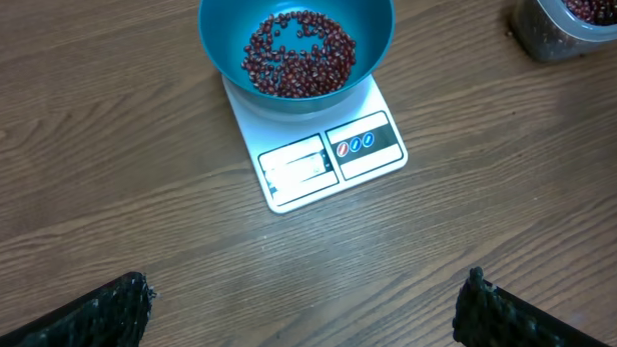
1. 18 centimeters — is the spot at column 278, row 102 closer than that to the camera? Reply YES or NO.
NO.
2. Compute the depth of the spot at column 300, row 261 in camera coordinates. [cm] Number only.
31.9
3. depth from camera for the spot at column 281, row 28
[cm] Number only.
34.3
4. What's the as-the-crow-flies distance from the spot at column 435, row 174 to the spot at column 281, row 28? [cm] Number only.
22.4
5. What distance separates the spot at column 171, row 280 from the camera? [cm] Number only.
31.2
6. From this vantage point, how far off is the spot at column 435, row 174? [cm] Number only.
34.6
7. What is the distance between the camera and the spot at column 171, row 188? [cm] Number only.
33.7
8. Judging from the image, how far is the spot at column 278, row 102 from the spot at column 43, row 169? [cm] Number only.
27.2
